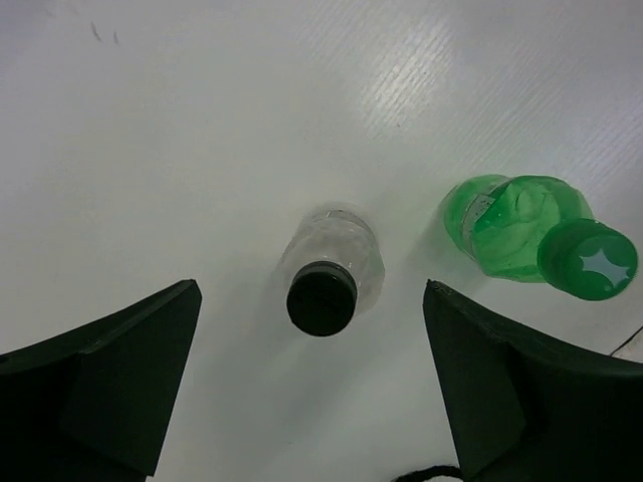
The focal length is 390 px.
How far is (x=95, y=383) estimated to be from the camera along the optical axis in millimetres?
85

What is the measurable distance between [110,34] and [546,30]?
0.33 metres

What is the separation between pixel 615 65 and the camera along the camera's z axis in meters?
0.28

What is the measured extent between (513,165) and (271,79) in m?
0.19

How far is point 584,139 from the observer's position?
28.7 cm

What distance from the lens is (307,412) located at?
1.144 ft

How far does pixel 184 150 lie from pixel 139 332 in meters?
0.24

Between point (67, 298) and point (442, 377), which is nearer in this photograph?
point (442, 377)

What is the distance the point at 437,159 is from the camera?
299 mm

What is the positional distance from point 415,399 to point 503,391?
278 millimetres

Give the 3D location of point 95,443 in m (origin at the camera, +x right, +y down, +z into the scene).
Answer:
(-0.050, 0.044, 0.085)

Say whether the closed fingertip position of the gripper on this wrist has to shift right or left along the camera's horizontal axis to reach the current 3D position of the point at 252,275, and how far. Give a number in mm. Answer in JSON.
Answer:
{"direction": "left", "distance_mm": 54}

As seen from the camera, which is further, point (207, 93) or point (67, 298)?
point (67, 298)

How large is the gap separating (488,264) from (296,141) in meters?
0.17

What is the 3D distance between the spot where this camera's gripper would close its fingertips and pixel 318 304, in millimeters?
21

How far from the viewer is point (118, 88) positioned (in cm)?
31.0

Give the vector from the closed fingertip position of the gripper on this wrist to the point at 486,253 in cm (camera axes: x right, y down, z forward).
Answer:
(9.0, -1.2, 5.3)

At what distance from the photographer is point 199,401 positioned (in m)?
0.36

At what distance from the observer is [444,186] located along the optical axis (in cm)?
30.2

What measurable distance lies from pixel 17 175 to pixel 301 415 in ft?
1.05

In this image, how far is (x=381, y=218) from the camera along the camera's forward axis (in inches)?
12.24

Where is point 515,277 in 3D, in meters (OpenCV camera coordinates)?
(0.094, 0.018, 0.193)

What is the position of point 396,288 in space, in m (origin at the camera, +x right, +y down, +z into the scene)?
(0.058, 0.038, 0.321)

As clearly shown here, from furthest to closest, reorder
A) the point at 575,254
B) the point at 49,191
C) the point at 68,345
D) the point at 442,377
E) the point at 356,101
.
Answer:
the point at 49,191
the point at 356,101
the point at 575,254
the point at 442,377
the point at 68,345

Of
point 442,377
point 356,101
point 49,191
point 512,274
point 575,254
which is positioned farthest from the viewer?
point 49,191

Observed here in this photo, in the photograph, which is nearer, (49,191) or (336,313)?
(336,313)

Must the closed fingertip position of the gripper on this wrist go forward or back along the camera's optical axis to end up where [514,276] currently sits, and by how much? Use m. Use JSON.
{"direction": "forward", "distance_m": 0.044}
